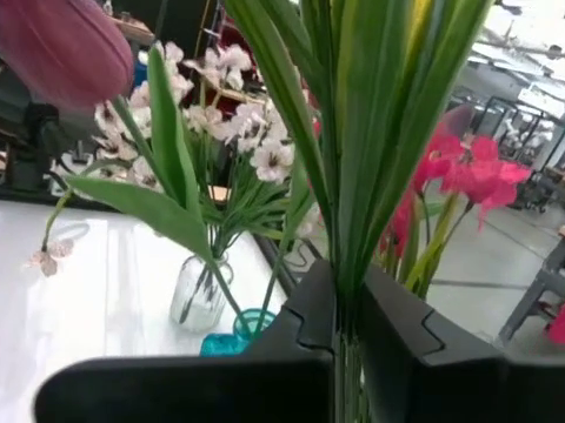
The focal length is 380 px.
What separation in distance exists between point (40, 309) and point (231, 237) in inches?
8.47

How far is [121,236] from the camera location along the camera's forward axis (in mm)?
584

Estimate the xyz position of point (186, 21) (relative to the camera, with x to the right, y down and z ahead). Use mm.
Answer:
(-857, -1713, 3504)

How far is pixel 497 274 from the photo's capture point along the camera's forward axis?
3.280 m

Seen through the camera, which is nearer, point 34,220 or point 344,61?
point 344,61

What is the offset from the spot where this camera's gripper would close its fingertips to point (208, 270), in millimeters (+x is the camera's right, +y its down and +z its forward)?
(-100, 47, 326)

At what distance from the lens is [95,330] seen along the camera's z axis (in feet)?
1.356

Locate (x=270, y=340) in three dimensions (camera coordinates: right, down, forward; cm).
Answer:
(-0.2, 2.1, 6.4)

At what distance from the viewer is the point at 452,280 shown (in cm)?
284.3

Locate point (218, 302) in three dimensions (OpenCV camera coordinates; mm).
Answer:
(-74, 106, 449)

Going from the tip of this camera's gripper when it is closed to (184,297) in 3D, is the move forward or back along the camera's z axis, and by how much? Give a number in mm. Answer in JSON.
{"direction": "forward", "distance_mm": 334}

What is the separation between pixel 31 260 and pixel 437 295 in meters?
2.533

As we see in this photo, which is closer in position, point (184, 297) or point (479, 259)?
point (184, 297)

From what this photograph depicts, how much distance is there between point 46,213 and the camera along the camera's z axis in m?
0.579

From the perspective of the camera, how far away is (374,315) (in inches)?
3.03

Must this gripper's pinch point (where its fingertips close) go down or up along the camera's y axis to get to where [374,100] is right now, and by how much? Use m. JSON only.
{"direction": "up", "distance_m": 0.042}

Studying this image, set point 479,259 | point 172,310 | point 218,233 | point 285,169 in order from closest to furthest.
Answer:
point 285,169
point 218,233
point 172,310
point 479,259

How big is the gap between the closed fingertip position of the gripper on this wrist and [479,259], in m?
3.880

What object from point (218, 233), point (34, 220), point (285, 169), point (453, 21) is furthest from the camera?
point (34, 220)

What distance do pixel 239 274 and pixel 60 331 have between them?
0.251m

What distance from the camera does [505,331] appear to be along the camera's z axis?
2.316 m

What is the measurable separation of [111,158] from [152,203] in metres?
0.137

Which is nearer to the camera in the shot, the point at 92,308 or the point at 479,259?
the point at 92,308

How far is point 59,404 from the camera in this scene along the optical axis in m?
0.037

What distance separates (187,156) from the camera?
18.8 cm

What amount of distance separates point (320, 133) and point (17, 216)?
0.589m

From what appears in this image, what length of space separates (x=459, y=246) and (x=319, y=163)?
395.3 cm
